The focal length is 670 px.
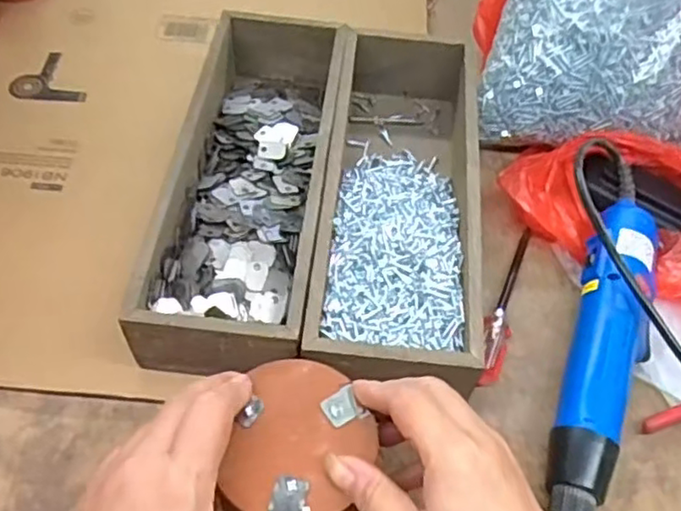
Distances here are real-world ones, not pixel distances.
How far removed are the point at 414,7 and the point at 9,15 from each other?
1.202 feet

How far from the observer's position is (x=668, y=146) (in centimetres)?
48.5

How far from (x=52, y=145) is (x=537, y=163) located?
0.371 m

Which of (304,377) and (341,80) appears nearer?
(304,377)

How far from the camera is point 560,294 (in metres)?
0.477

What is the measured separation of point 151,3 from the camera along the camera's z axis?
0.614 meters

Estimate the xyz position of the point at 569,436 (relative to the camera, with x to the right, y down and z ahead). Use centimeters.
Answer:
(13.3, 10.5, 38.6)

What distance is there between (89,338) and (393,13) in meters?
0.409

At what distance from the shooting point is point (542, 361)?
0.444 meters

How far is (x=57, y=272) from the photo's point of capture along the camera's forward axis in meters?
0.446

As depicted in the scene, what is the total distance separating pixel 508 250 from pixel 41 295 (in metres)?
0.328

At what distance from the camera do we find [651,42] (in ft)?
1.595

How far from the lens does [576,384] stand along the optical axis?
0.404 metres

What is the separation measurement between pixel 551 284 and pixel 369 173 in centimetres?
15.4

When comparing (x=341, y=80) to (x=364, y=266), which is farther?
(x=341, y=80)

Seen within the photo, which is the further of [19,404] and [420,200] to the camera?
[420,200]

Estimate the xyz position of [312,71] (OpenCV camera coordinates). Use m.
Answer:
(-0.023, -0.151, 0.551)

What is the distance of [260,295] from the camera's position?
41.0 cm

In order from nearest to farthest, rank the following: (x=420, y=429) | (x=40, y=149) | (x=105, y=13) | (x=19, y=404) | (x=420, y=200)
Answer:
(x=420, y=429), (x=19, y=404), (x=420, y=200), (x=40, y=149), (x=105, y=13)

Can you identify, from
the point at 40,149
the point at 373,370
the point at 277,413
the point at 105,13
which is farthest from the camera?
the point at 105,13

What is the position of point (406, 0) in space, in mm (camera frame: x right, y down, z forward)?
(63, -244, 648)

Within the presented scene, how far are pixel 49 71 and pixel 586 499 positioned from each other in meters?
0.512

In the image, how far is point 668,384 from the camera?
43.6 centimetres
